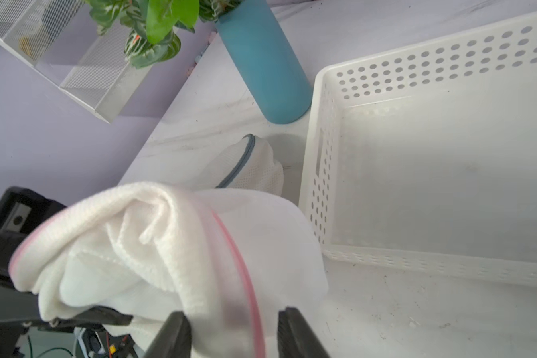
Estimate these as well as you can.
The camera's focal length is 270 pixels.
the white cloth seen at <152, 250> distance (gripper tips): 4cm.
